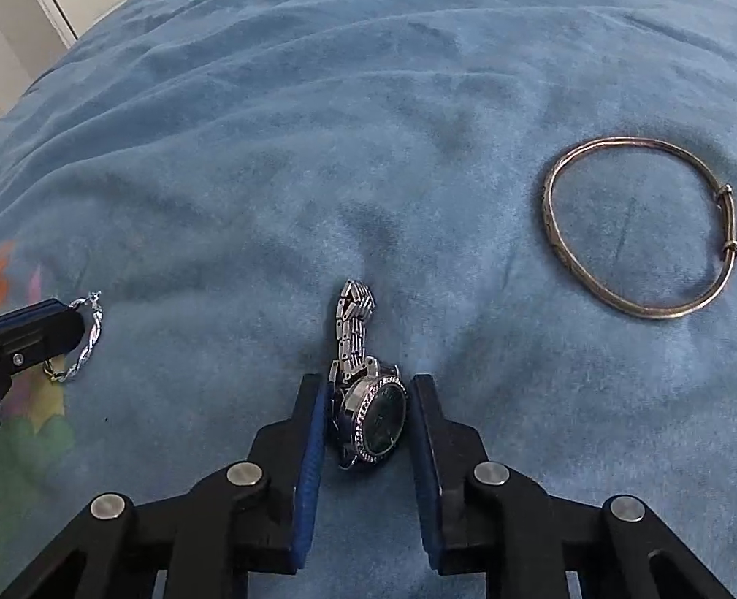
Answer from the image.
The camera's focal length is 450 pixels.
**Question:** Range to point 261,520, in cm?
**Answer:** Roughly 7.0 centimetres.

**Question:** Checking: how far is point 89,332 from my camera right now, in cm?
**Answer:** Roughly 15.3 centimetres.

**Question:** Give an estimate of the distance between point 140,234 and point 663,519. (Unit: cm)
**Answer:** Roughly 20.1 centimetres.

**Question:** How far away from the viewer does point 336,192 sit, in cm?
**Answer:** Roughly 15.0 centimetres.

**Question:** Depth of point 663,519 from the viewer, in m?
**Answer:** Roughly 0.082 metres.

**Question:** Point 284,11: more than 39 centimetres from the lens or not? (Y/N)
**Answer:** N.

